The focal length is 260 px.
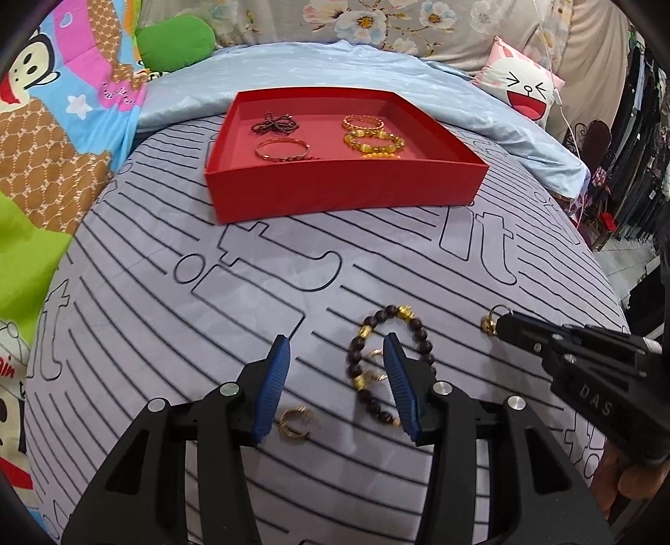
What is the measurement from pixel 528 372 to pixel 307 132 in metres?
0.347

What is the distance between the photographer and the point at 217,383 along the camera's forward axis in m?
0.123

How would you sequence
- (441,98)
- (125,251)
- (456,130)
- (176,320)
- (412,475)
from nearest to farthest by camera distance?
1. (412,475)
2. (176,320)
3. (125,251)
4. (456,130)
5. (441,98)

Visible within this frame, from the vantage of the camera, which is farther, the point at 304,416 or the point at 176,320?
the point at 176,320

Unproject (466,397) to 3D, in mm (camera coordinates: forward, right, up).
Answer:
(68, 42, -40)

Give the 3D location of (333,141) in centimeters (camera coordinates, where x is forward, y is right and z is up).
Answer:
(28.5, -0.2, 15.9)

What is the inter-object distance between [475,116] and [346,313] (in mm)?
489

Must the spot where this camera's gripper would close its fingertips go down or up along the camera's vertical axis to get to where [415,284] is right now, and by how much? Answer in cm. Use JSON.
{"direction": "up", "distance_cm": 2.6}

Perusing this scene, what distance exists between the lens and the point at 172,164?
0.243m

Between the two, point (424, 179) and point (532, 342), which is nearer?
point (532, 342)

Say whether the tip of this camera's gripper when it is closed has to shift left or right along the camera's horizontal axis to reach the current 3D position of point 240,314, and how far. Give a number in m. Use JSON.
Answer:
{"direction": "left", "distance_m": 0.057}

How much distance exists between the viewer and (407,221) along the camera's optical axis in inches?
8.20

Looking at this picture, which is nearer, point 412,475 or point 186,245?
point 412,475

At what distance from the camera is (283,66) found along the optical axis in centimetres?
45.8

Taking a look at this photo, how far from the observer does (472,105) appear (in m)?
0.462

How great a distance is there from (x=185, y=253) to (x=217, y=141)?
98mm

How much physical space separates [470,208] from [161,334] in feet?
0.944

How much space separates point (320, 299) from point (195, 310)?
8.1 cm

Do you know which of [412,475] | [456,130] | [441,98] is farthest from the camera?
[441,98]

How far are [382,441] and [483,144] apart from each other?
0.475 m

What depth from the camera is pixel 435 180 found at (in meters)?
0.195

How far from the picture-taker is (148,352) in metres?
0.125

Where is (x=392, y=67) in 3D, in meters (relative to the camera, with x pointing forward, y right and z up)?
(0.623, 0.187, 0.663)

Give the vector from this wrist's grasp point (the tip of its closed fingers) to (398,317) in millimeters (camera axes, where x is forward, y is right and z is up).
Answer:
(27, 40, 7)

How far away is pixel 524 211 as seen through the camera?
0.250 m

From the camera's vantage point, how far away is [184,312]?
14.4cm

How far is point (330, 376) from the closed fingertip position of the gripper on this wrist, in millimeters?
22
